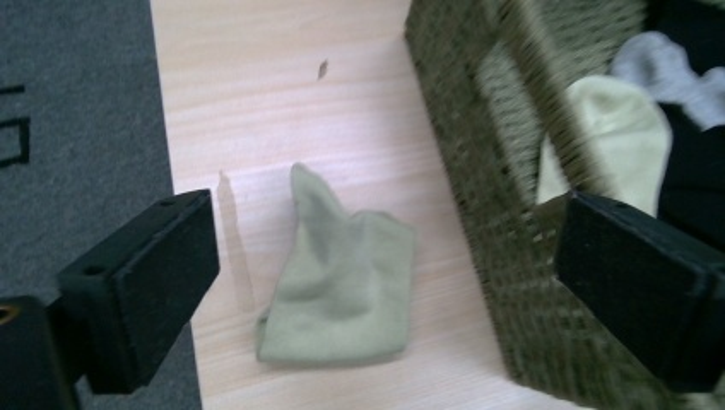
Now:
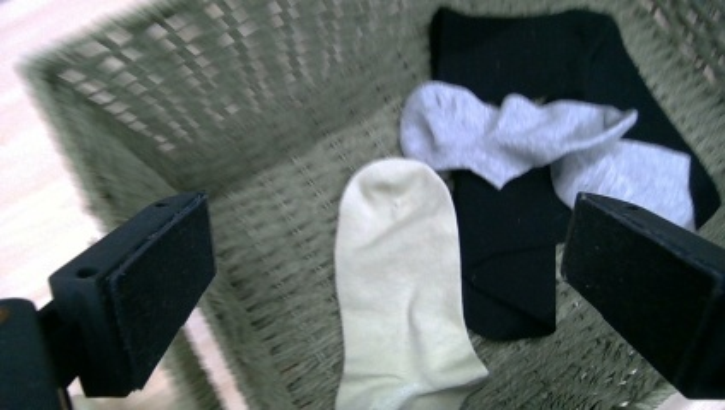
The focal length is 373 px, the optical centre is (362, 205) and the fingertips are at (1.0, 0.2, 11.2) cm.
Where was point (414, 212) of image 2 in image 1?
[620, 128]
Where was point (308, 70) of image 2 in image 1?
out of view
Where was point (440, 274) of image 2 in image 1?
[640, 181]
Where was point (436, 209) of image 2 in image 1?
[647, 128]
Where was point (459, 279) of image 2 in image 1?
[656, 191]
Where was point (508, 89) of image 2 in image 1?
[713, 63]
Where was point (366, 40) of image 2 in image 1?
out of view
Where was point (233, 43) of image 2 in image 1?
out of view
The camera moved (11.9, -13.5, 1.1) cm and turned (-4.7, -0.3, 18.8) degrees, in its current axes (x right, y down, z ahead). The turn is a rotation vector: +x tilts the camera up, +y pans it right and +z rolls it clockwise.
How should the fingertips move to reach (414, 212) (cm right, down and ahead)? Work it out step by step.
In image 1: (620, 128)
Lens distortion: small
With the camera's turn undone = (620, 128) rotated by (4.7, 0.3, -18.8) degrees = (586, 13)
Disparity in y = 13 - 212 = -199 px
Pixels from centre = 13 - 205 = -192 px
Depth = (focal length × move down - pixels from centre × move ahead) / disparity = (373 × (-13.5) - (-192) × 1.1) / (-199) = (-5035.5 - (-211.2)) / (-199) = -4824.3 / (-199) = 24.2 cm
Right of the camera = (x - centre x) × depth / focal length = (414 - 362) × 24.2 / 373 = 3.4 cm
Down from the camera = (y - centre y) × depth / focal length = (212 - 205) × 24.2 / 373 = 0.5 cm
From the fingertips = (right, down, depth) - fingertips = (3.4, 0.5, 24.2) - (1.0, 0.2, 11.2) = (2.4, 0.3, 13.0) cm
Between the fingers? no
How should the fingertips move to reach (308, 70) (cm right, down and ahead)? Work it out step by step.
In image 1: out of view, so can't triangulate
Depth ≈ 25.0 cm
Right of the camera = (x - centre x) × depth / focal length = (308 - 362) × 25.0 / 373 = -3.6 cm
Down from the camera = (y - centre y) × depth / focal length = (70 - 205) × 25.0 / 373 = -9.0 cm
From the fingertips = (right, down, depth) - fingertips = (-3.6, -9.0, 25.0) - (1.0, 0.2, 11.2) = (-4.6, -9.2, 13.8) cm
Between the fingers? no
